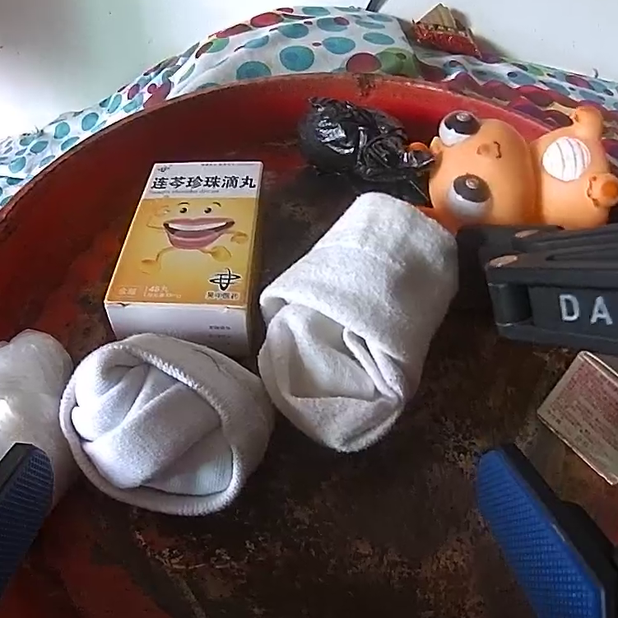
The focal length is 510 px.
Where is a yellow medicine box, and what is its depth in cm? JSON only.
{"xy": [188, 255], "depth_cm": 18.4}
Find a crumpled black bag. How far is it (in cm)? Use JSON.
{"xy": [356, 144], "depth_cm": 22.9}
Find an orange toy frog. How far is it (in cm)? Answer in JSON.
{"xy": [521, 177], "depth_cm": 16.1}
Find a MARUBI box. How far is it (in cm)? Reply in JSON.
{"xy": [616, 410], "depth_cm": 13.0}
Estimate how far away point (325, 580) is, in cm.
13.6
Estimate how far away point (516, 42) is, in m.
0.385
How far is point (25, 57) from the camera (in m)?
0.518
